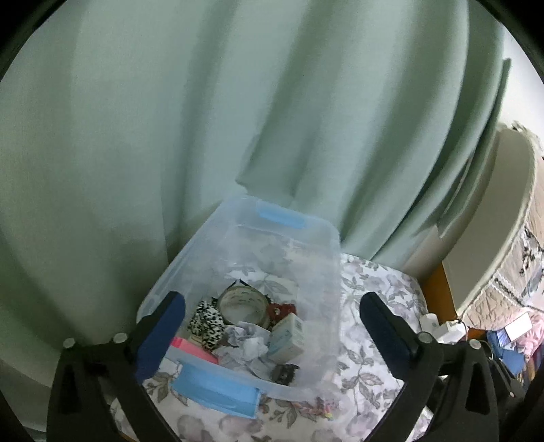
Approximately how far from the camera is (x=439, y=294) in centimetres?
42.5

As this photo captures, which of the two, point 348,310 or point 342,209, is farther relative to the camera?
point 342,209

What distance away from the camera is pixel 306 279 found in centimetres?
45.4

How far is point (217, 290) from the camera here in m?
0.405

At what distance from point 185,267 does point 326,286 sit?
0.195 meters

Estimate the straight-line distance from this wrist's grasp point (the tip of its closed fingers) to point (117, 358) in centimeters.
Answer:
9.8

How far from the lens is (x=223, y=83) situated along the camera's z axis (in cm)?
28.4

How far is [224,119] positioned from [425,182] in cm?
44.5

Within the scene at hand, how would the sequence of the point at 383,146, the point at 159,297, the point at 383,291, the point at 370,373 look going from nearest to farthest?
the point at 159,297
the point at 370,373
the point at 383,146
the point at 383,291

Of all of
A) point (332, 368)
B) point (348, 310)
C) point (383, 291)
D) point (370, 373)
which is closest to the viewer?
point (332, 368)

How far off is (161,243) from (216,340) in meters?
0.295

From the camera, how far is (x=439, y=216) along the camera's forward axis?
40.2 centimetres

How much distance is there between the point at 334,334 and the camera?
0.675 feet

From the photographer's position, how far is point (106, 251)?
0.945 ft

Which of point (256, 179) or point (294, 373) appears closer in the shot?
point (294, 373)

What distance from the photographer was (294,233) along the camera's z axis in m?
0.399

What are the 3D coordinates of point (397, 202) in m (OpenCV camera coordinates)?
(0.281, -0.069, 0.399)

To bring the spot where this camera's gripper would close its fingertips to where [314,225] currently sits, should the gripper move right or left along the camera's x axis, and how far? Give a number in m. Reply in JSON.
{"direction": "right", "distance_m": 0.082}

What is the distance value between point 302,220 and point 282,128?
0.621 ft

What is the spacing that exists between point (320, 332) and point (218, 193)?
35.9 centimetres

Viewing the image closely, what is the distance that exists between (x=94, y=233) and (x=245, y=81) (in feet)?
1.209

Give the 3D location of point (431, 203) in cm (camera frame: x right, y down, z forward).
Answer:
(37.0, -7.0, 37.1)

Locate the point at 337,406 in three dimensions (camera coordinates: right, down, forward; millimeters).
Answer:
(113, 294, 251)

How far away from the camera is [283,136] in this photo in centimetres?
38.8

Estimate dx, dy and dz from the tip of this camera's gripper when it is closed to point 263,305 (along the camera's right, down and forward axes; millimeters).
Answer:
(-12, 91, 221)

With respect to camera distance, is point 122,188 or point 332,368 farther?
point 122,188

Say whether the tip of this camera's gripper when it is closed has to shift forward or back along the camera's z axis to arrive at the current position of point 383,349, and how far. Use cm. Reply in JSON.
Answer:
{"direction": "back", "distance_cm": 5.5}
